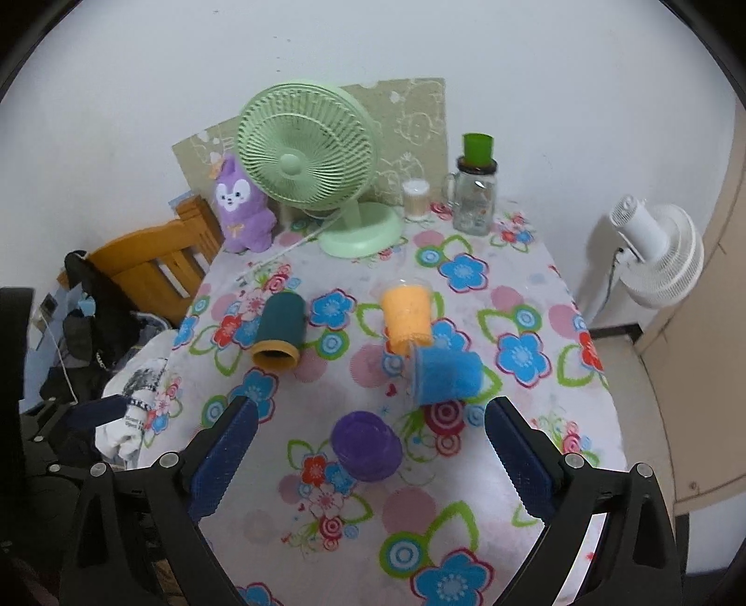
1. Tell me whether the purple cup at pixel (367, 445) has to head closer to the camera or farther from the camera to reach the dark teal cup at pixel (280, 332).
farther
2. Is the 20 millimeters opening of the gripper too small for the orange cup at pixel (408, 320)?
yep
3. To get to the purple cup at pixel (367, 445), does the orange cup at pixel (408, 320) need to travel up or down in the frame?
down
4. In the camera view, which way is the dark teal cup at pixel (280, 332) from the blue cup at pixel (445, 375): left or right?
left
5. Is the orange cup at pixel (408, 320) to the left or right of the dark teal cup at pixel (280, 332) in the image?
right
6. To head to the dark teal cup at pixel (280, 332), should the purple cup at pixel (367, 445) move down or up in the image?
up
